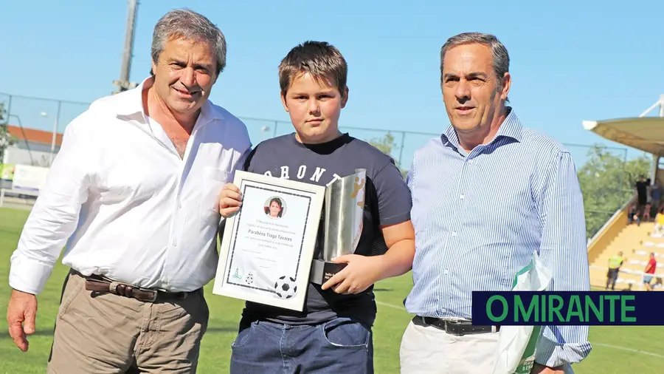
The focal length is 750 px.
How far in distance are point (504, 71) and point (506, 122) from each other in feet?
0.74

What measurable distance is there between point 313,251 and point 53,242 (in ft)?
4.08

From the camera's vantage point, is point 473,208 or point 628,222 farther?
point 628,222

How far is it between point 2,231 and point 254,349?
17.5 meters

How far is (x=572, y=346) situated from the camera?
114 inches

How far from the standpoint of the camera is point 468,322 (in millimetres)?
3076

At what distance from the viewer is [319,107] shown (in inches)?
126

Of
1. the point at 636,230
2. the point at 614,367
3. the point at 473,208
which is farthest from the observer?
the point at 636,230

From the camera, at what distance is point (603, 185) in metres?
32.4

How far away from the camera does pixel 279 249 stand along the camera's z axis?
3.21 m

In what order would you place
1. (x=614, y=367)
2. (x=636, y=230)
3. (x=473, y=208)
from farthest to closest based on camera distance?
(x=636, y=230), (x=614, y=367), (x=473, y=208)

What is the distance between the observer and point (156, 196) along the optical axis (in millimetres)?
3420

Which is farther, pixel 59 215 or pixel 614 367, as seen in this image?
pixel 614 367

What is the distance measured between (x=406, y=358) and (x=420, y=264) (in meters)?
0.42

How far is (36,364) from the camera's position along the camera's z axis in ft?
20.5

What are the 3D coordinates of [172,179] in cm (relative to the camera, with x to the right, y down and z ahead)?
(-73, -3, 344)

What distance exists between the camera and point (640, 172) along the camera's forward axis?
36875mm

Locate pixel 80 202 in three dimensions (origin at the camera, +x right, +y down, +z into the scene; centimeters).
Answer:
(-115, 7, 341)

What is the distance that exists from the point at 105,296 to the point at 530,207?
6.43ft

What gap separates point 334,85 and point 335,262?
757 millimetres

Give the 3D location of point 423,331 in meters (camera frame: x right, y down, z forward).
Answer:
(0.39, 0.62, 3.22)

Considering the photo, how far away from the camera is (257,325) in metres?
3.27

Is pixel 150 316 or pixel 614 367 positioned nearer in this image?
pixel 150 316
